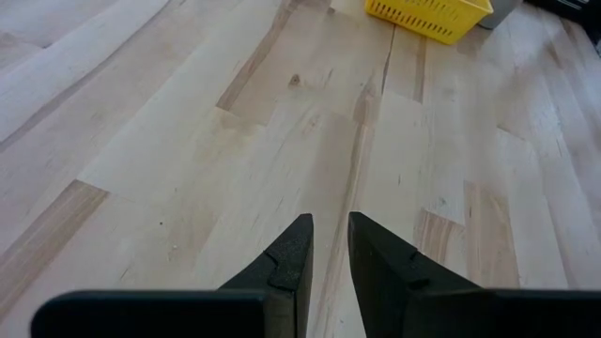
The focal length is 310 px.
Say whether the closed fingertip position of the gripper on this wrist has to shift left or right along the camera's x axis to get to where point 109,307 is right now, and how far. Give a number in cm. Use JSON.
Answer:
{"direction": "left", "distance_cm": 3.3}

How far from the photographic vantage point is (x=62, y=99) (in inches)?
8.13

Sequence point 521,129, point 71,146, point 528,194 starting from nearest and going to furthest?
point 71,146 < point 528,194 < point 521,129

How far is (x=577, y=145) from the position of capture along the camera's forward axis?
1.132ft

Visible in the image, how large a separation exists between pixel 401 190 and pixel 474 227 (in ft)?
0.21

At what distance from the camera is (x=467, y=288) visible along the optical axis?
2.24 inches

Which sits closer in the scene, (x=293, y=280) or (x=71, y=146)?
(x=293, y=280)

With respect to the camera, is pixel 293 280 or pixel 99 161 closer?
pixel 293 280

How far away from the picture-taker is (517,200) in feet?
0.89

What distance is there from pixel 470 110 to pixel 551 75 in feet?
0.70

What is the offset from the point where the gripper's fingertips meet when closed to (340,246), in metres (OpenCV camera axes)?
(0.015, 0.030, 0.092)

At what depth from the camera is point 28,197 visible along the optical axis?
0.17m

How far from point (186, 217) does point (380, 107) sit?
0.20 meters

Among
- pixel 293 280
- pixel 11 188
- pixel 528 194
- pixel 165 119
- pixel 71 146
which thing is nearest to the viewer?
pixel 293 280

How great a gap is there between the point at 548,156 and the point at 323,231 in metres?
0.28

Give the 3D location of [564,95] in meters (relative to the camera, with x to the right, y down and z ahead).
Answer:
(0.353, -0.104, 0.406)

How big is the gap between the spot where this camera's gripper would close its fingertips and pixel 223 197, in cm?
10.9

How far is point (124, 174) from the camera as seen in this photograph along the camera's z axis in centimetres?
19.0

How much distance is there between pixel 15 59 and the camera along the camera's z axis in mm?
214

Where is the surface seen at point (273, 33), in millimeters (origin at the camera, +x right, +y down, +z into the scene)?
(-30, -142, 309)

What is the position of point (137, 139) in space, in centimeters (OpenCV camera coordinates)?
(-11.2, -2.2, 20.5)

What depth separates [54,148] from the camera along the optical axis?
187mm

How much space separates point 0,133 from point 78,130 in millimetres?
40

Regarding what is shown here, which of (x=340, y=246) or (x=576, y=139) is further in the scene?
(x=576, y=139)

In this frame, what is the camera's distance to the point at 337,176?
9.13 inches

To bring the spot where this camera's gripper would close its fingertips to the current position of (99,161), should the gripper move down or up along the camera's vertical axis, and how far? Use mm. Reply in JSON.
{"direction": "up", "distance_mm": 26}

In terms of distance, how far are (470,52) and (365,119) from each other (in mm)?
238
